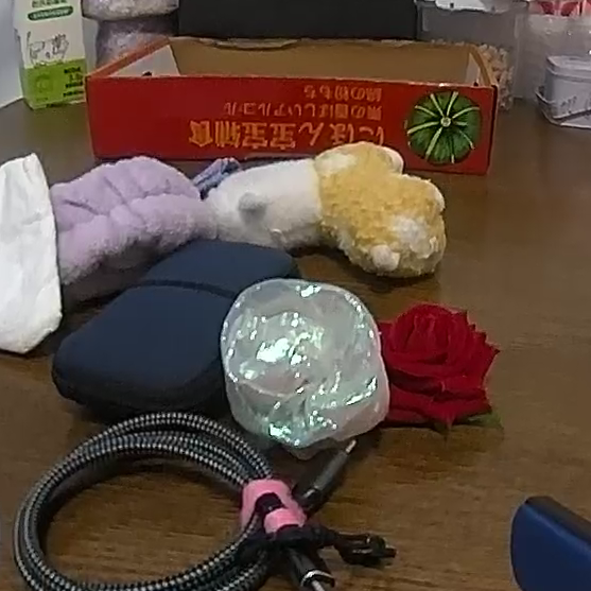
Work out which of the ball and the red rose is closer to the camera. the ball
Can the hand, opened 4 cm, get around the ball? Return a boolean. false
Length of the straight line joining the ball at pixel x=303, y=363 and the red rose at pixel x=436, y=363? approximately 6.8 cm
